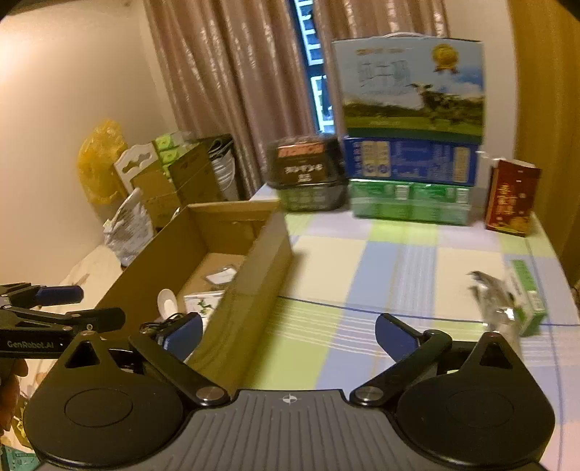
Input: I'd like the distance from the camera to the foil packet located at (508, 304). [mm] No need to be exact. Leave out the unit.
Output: 279
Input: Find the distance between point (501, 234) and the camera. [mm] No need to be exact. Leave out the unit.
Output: 453
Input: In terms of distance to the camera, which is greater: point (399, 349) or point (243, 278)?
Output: point (243, 278)
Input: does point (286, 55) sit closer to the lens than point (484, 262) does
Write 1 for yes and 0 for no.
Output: 0
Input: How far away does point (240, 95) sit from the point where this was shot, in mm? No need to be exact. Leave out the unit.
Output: 1466
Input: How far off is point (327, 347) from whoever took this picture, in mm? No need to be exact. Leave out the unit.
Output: 371
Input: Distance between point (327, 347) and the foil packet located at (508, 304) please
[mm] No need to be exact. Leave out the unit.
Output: 270
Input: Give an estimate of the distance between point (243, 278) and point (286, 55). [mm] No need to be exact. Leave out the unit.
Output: 1446
